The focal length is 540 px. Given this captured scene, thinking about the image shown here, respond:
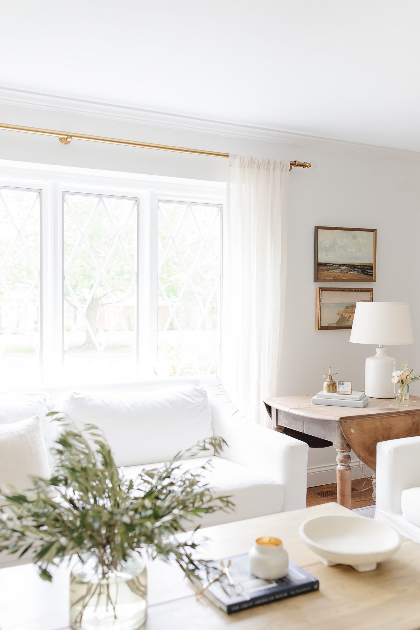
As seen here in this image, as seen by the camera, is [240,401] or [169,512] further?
[240,401]

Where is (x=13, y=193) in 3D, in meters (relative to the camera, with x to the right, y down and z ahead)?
(-1.17, -0.73, 3.23)

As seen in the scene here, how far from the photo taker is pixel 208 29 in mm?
2232

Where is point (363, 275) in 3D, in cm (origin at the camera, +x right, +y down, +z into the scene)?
(112, -29, 397)

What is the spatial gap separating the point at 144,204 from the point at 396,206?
1949mm

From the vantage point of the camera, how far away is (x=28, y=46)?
2387 millimetres

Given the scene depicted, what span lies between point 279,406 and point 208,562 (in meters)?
2.05

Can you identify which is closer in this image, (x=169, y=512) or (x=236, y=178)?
(x=169, y=512)

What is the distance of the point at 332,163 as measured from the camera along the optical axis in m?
3.87

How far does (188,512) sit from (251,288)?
7.98 ft

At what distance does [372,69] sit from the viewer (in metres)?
2.62

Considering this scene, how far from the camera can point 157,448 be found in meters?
2.82

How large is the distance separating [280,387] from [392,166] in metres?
1.89

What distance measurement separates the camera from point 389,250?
412 centimetres

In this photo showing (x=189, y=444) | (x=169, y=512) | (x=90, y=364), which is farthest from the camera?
(x=90, y=364)

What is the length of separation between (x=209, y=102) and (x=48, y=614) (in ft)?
8.67

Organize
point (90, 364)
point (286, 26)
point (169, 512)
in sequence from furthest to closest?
point (90, 364), point (286, 26), point (169, 512)

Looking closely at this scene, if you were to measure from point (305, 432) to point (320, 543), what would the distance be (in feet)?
4.62

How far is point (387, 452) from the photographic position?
100 inches

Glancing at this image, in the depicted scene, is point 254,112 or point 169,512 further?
point 254,112

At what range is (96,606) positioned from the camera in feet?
3.92

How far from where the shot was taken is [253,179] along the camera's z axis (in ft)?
11.5

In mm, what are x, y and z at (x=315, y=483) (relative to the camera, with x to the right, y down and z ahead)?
(749, 1200, 3861)
